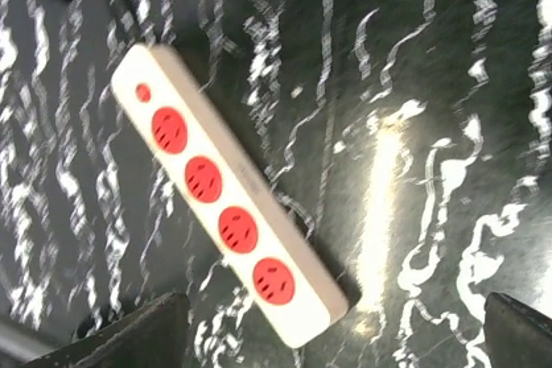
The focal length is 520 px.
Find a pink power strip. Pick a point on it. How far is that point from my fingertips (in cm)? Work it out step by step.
Where the fingertips would meet: at (334, 302), depth ≈ 14.9 cm
Pink power strip: at (198, 151), depth ≈ 36.9 cm
Ahead = object depth - fingertip depth = 36.9 - 14.9 = 22.0 cm
Right of the fingertips ≈ -10.0 cm
Down from the fingertips ≈ -7.9 cm
Distance = sqrt(ahead^2 + right^2 + down^2) = sqrt(22.0^2 + (-10.0)^2 + (-7.9)^2) = 25.4 cm
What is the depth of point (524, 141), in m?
0.298
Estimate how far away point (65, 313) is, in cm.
53.9
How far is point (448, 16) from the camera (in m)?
0.300
